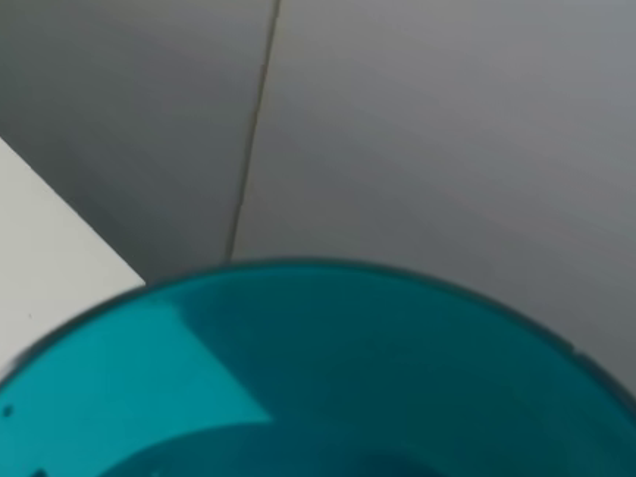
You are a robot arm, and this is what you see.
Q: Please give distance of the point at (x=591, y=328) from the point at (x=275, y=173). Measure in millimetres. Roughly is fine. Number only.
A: 166
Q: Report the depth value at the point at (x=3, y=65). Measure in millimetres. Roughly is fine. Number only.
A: 588
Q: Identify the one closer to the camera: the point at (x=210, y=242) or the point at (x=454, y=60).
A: point at (x=454, y=60)
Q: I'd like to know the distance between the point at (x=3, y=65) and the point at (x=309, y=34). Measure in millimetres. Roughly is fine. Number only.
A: 288
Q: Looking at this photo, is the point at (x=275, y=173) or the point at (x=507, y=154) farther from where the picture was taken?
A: point at (x=275, y=173)
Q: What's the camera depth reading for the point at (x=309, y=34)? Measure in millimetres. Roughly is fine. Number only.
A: 386
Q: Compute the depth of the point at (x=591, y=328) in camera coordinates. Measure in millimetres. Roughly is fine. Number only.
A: 342
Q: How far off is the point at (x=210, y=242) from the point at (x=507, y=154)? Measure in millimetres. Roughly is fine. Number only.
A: 197
